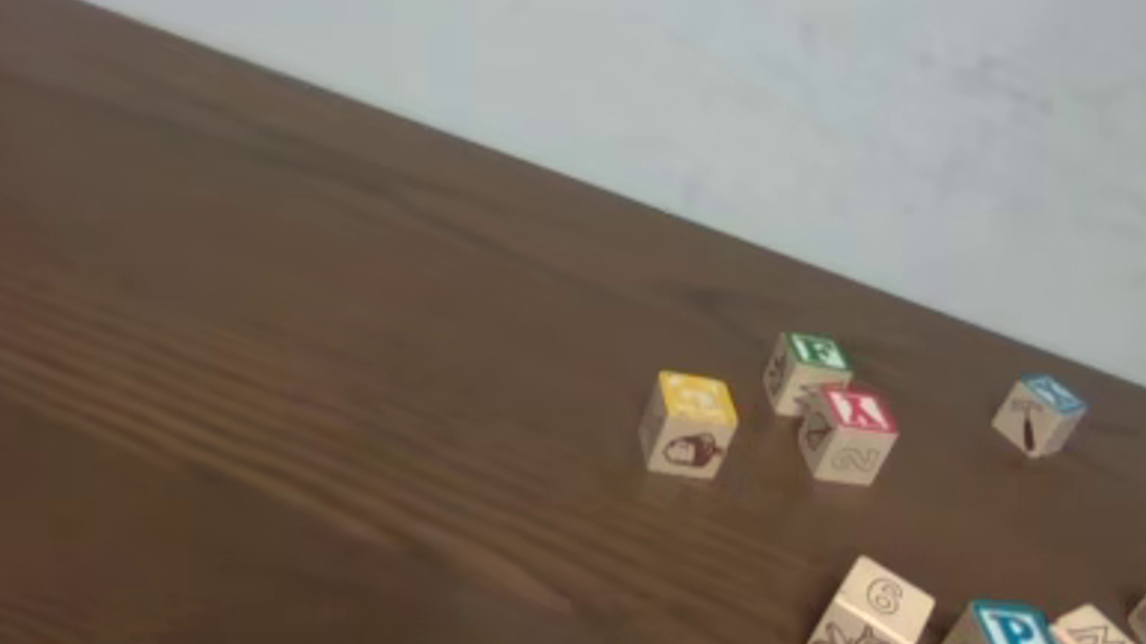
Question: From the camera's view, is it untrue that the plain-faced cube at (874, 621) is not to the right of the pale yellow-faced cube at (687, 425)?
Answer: yes

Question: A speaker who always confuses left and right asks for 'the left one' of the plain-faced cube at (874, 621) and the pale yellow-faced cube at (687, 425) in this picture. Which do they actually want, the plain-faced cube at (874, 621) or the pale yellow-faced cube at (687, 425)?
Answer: the plain-faced cube

